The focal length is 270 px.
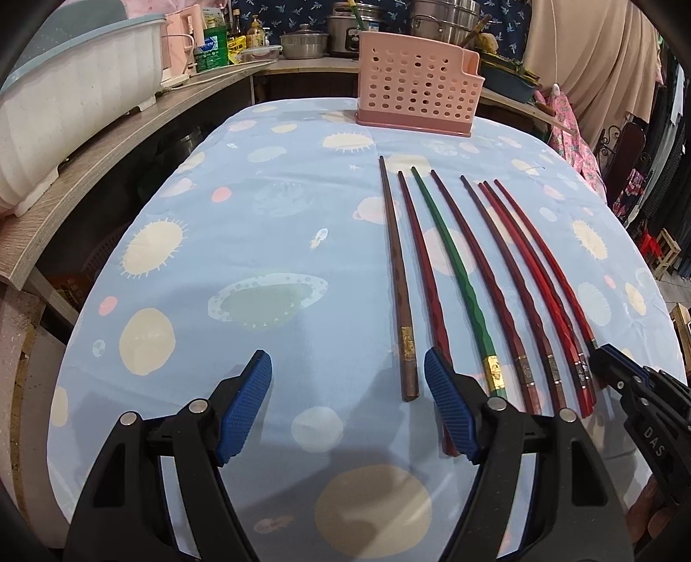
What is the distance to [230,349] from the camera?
134mm

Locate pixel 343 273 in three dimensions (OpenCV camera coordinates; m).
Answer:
(-0.001, -0.004, 0.168)

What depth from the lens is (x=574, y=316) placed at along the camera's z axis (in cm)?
15.0

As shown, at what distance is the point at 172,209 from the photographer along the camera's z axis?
0.681 feet

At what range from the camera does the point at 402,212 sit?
0.208 m

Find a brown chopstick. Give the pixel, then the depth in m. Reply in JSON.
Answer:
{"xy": [397, 268], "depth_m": 0.170}

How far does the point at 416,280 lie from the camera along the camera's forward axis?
16.6 cm

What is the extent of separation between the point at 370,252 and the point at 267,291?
0.073 m

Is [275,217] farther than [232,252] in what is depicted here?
Yes

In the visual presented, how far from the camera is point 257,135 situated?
11.95 inches

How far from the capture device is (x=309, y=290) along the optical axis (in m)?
0.159

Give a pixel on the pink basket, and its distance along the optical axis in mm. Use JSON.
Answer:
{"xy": [417, 82], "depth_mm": 281}

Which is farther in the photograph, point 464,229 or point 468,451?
point 464,229

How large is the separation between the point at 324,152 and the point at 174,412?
275mm

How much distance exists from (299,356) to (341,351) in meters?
0.022

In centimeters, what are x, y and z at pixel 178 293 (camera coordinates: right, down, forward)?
(-11.3, 0.9, 15.3)

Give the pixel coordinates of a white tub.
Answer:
[65, 121]

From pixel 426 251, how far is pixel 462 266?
0.090 ft

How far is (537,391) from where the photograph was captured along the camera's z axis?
11.9 centimetres

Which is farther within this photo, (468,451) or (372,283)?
(372,283)
